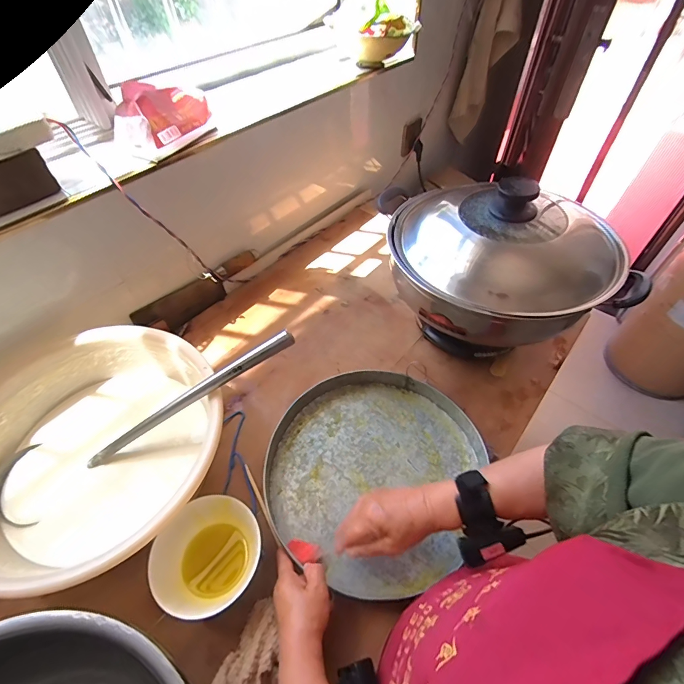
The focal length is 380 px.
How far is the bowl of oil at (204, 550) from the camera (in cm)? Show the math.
Endpoints: (204, 495), (204, 619)
True size: about 15.5 cm
Size in the image = 619 - 495 = 124 px
Distance from the camera = focal length * true size / size in the image = 380 * 15.5 / 124 = 47.5 cm
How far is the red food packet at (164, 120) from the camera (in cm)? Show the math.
Endpoints: (113, 126), (215, 126)
True size: about 16.6 cm
Size in the image = 215 - 113 = 102 px
Distance from the camera = focal length * true size / size in the image = 380 * 16.6 / 102 = 61.8 cm
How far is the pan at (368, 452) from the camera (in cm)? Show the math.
Endpoints: (374, 369), (374, 602)
True size: about 35.1 cm
Size in the image = 602 - 369 = 233 px
Distance from the camera = focal length * true size / size in the image = 380 * 35.1 / 233 = 57.2 cm
